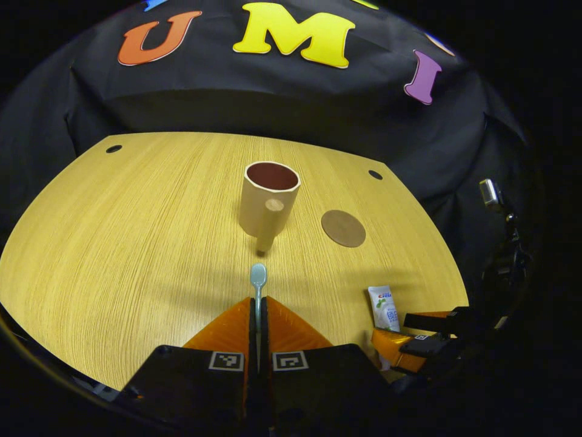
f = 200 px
### Which of these is closer to the viewer: the spot at pixel column 313, row 317 or the spot at pixel column 262, row 117?
The spot at pixel column 313, row 317, it seems.

### Which of these is closer to the viewer: the spot at pixel column 284, row 268 or the spot at pixel column 200, row 181?
The spot at pixel column 284, row 268, it seems.

### Which of these is closer to the viewer: the spot at pixel column 176, row 265 or the spot at pixel column 215, row 199?
The spot at pixel column 176, row 265, it seems.

### depth from camera for the spot at pixel column 306, row 315
Its depth is about 0.203 m.

### Tell me the distance between the spot at pixel column 313, row 317 and the spot at pixel column 176, row 265.
Around 0.182 m, point to point.

